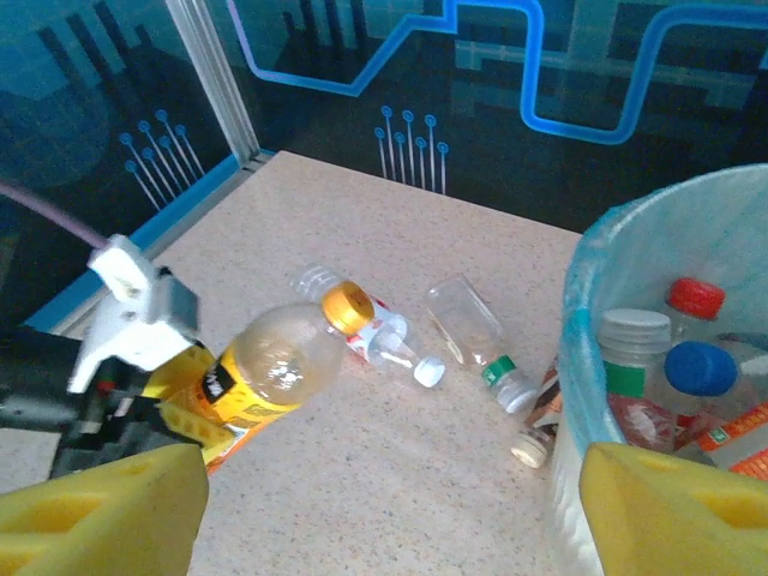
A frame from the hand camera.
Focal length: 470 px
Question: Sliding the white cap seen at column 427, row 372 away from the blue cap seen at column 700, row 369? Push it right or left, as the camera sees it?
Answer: left

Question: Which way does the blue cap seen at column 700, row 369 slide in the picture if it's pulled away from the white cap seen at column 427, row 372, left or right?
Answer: right

